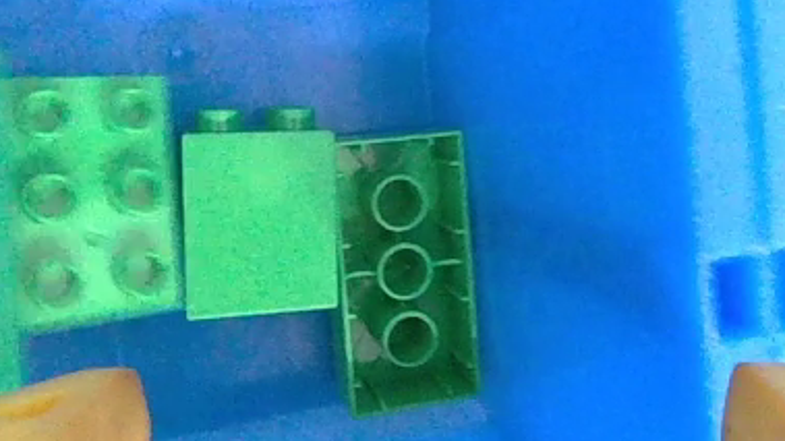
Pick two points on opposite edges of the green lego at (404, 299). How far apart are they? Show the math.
True span ≈ 6.3 cm
Edge pixels: (394, 138), (412, 405)
Span in pixels = √((412 - 394)² + (405 - 138)²) = 268 px
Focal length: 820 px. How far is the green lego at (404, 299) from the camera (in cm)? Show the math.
Distance = focal length · true span / span in pixels = 820 · 6.3 / 268 = 19.3 cm
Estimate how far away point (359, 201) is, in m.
0.191
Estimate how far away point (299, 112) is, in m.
0.175
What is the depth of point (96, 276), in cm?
16.3
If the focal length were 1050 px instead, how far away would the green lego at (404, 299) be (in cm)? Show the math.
Distance = focal length · true span / span in pixels = 1050 · 6.3 / 268 = 24.7 cm
